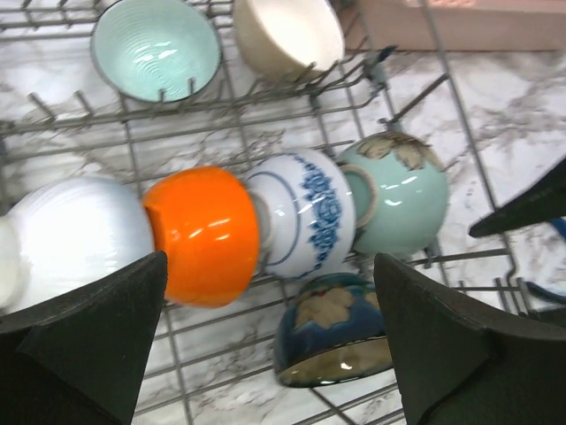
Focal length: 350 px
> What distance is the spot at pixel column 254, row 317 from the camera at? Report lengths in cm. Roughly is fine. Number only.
36
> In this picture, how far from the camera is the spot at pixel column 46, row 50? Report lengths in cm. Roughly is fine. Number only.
37
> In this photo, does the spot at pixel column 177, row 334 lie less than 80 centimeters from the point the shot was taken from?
Yep.
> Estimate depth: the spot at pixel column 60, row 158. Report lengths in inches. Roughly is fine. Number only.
14
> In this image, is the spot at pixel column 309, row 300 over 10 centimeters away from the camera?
Yep.
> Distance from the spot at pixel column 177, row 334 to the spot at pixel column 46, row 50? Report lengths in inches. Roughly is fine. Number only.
13
